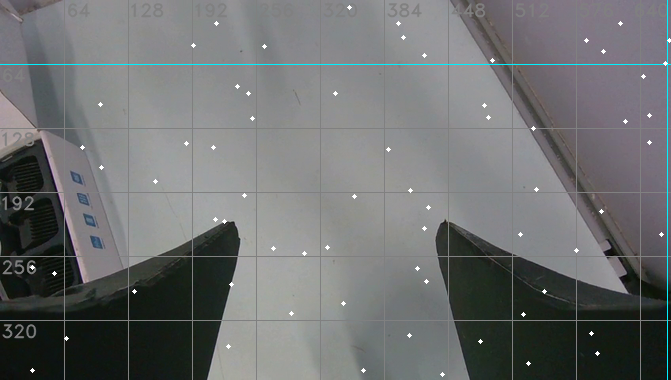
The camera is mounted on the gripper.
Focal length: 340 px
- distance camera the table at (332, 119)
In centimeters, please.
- 42.8cm
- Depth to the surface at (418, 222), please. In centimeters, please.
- 38.5cm
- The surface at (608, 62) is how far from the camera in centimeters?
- 33.4cm
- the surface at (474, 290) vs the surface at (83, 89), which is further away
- the surface at (83, 89)
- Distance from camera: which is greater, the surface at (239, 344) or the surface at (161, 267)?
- the surface at (239, 344)
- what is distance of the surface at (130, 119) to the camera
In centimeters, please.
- 45.5cm
